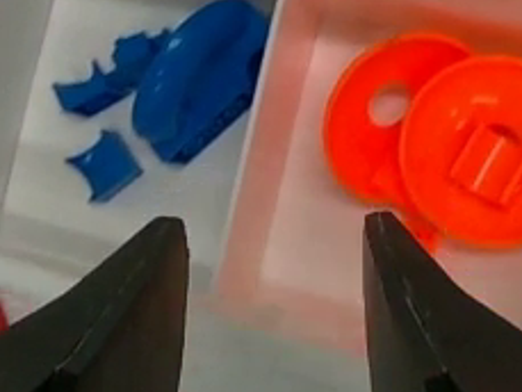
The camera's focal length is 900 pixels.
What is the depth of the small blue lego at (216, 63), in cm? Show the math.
True size: about 4.6 cm
Opposite edges: (144, 136), (263, 17)
Apparent size = sqrt((263 - 144)^2 + (136 - 17)^2) = 168 px
Distance from the camera = focal length * true size / apparent size = 900 * 4.6 / 168 = 24.6 cm
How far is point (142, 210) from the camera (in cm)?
26.7
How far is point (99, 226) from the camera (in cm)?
27.0
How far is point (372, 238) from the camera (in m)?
0.128
